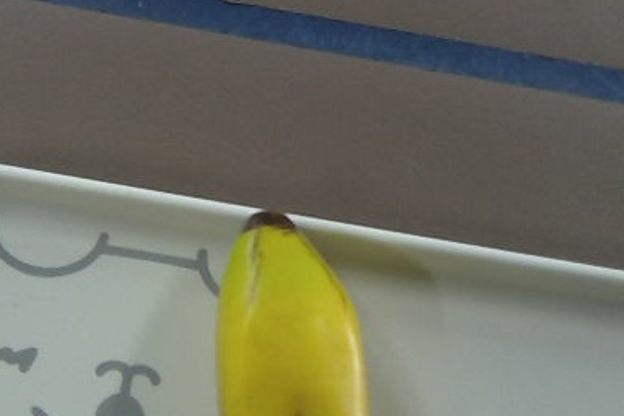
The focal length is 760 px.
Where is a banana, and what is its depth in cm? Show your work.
Location: (291, 371)
Edges: (219, 367), (362, 359)
Size in pixels = sqrt((362 - 219)^2 + (367 - 359)^2) = 143 px
Real size ≈ 3.0 cm
Depth = focal length * real size / size in pixels = 760 * 3.0 / 143 = 15.9 cm
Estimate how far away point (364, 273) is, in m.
0.192
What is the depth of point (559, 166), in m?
0.202
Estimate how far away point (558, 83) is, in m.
0.207
